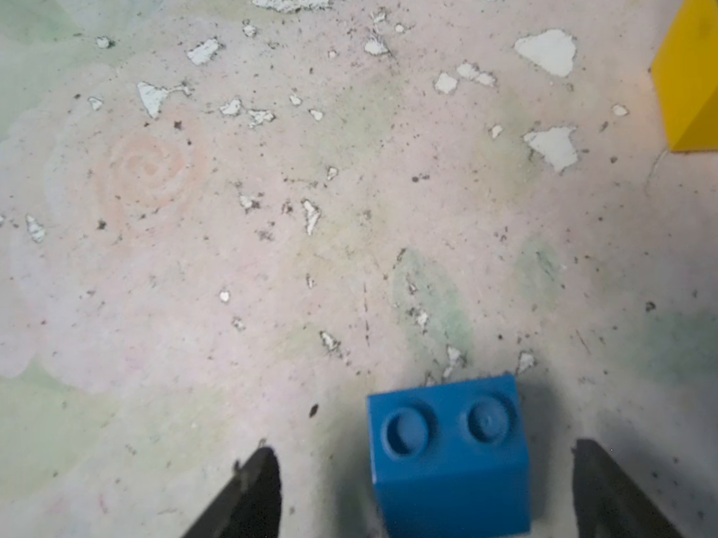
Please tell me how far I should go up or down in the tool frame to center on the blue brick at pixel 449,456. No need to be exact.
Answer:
Go 8 millimetres up.
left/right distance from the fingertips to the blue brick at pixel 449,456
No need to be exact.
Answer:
My estimate is 6 millimetres right.
